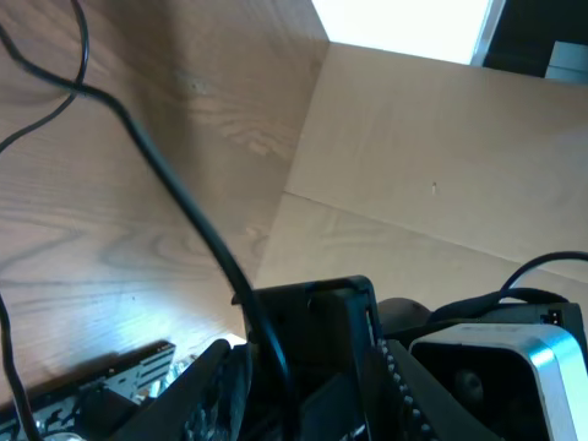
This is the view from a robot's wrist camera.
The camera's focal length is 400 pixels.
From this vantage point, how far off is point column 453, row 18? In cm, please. 76.6 centimetres.
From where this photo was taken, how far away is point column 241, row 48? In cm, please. 66.0 centimetres.
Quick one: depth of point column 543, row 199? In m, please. 0.852 metres.
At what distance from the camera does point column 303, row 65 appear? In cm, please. 91.6 centimetres.
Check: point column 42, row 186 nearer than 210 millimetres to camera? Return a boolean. False
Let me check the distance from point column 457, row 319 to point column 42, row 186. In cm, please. 40.5 centimetres.
